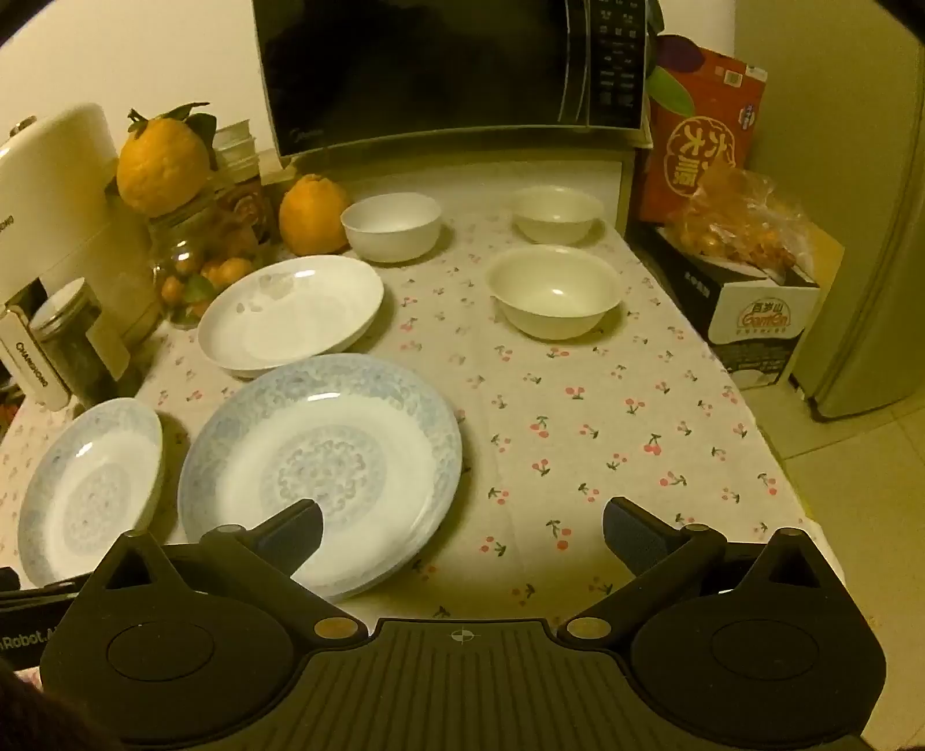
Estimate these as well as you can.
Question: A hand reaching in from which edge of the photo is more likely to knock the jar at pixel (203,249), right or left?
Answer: left

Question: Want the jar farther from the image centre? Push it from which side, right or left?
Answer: right

